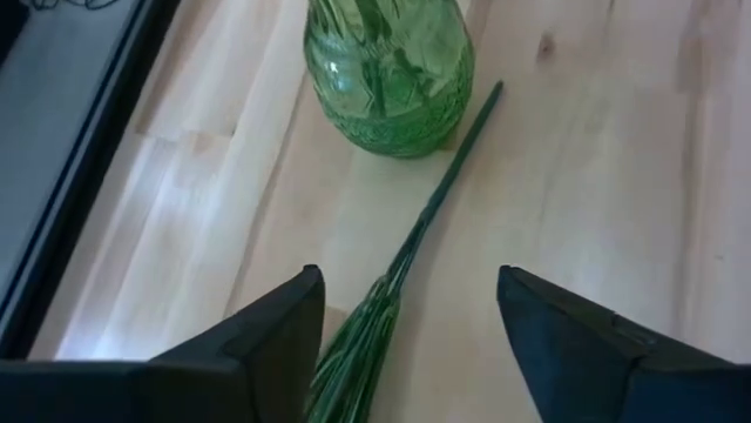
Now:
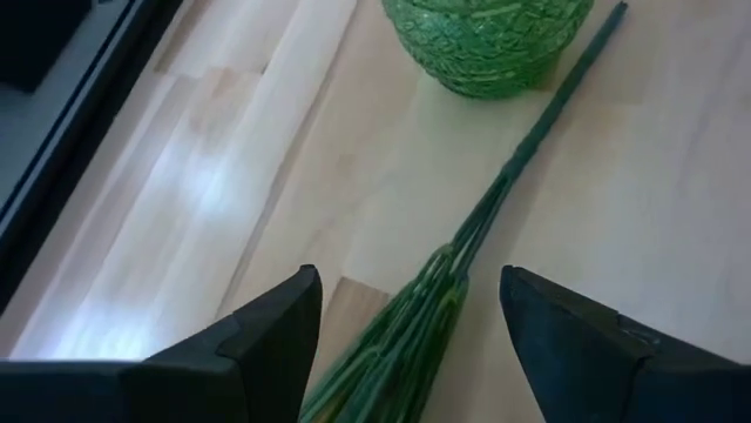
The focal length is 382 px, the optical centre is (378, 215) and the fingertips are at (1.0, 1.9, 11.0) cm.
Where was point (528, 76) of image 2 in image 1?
[435, 143]
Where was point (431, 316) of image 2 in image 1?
[376, 327]
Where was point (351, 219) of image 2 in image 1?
[314, 257]
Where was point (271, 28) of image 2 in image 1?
[235, 96]
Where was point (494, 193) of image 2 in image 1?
[415, 233]
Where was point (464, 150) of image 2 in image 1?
[392, 201]
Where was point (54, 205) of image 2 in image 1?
[66, 248]
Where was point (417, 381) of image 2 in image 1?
[369, 372]
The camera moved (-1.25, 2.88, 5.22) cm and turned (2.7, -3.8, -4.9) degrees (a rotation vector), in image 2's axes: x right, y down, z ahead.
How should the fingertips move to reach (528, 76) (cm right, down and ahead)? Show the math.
Match in image 1: (435, 143)
Lens distortion: small
With the camera's turn undone = (435, 143) rotated by (-2.7, 3.8, 4.9) degrees = (466, 167)
Shift in y = 167 - 76 = 91 px
Pixels from centre = 167 - 215 = -48 px
Depth = (focal length * move down - pixels from centre * move ahead) / shift = (382 * 2.88 - (-48) * 5.22) / 91 = (1100.16 - (-250.56)) / 91 = 1350.72 / 91 = 14.8 cm
Right of the camera = (x - centre x) * depth / focal length = (528 - 378) * 14.8 / 382 = 5.8 cm
Down from the camera = (y - centre y) * depth / focal length = (76 - 215) * 14.8 / 382 = -5.4 cm
Offset = (right, down, depth) - fingertips = (5.8, -5.4, 14.8) - (1.0, 1.9, 11.0) = (4.8, -7.3, 3.8) cm
Would the fingertips close on that exact spot? no
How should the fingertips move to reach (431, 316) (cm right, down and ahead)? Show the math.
Match in image 1: (376, 327)
Lens distortion: small
With the camera's turn undone = (376, 327) rotated by (-2.7, 3.8, 4.9) degrees = (391, 347)
Shift in x = 391 - 431 = -40 px
Pixels from centre = 391 - 378 = 13 px
Depth = (focal length * move right - pixels from centre * move ahead) / shift = (382 * (-1.25) - 13 * 5.22) / (-40) = (-477.5 - 67.86) / (-40) = -545.36 / (-40) = 13.6 cm
Right of the camera = (x - centre x) * depth / focal length = (431 - 378) * 13.6 / 382 = 1.9 cm
Down from the camera = (y - centre y) * depth / focal length = (316 - 215) * 13.6 / 382 = 3.6 cm
Offset = (right, down, depth) - fingertips = (1.9, 3.6, 13.6) - (1.0, 1.9, 11.0) = (0.9, 1.7, 2.6) cm
Would the fingertips close on that exact spot? no
